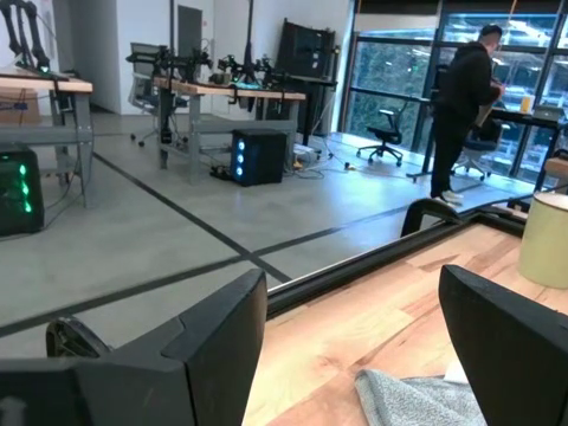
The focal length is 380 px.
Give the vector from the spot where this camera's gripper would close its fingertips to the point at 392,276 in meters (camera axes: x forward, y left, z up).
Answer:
(0.401, -0.128, -0.066)

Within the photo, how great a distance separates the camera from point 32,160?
7.815 feet

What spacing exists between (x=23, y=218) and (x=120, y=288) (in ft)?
3.106

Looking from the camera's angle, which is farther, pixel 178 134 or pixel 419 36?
pixel 419 36

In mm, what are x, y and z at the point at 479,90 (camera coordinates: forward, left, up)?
(2949, -1574, 984)

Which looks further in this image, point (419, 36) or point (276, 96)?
point (419, 36)

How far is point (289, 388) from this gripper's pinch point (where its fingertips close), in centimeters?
24.0

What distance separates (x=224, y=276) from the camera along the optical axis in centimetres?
212.1

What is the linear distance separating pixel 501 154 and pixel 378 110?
1776 millimetres

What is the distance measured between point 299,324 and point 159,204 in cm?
283.1

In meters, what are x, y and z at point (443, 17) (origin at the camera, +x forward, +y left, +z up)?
(4.675, -2.011, 2.474)

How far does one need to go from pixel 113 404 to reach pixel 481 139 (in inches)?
196.32

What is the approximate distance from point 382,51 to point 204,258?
14.045 feet

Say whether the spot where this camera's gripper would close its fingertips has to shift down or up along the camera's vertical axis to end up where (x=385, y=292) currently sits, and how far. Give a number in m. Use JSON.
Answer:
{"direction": "down", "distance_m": 0.079}

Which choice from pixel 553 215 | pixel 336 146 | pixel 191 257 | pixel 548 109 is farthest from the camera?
pixel 336 146

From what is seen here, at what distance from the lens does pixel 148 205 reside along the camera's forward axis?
2999 mm

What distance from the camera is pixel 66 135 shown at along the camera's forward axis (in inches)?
102.45

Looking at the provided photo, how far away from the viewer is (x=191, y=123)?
336.2 centimetres

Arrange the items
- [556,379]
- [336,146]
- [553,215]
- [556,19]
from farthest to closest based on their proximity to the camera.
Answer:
[336,146] > [556,19] > [553,215] > [556,379]

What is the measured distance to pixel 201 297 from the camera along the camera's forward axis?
6.310ft

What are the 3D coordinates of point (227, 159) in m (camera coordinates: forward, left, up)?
(3.915, 0.553, 0.539)

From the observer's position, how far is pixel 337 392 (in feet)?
1.029

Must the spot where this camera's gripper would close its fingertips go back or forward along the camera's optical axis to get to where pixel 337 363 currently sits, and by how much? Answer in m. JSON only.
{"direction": "forward", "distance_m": 0.237}

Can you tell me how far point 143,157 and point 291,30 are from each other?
2.438 m

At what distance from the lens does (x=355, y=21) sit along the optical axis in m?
5.453

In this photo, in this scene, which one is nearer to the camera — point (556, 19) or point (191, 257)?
point (191, 257)

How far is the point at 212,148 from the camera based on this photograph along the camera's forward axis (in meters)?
3.805
